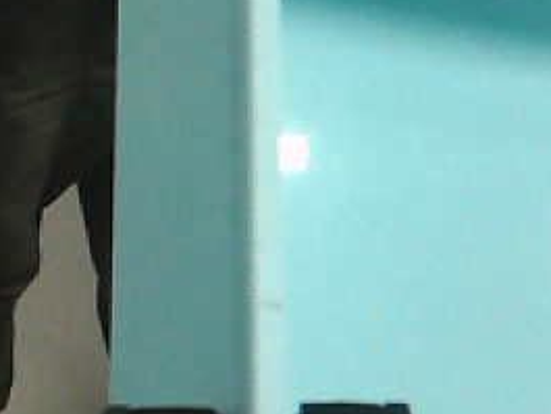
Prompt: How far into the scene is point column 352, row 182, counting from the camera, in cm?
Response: 24.2cm.

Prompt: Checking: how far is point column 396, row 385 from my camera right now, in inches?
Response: 9.3in.

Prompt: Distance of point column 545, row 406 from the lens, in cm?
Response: 24.3cm.

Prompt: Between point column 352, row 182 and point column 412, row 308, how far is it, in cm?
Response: 3.3cm.

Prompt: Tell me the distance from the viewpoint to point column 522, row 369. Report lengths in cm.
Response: 24.3cm.

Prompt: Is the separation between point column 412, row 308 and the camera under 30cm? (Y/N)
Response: Y.

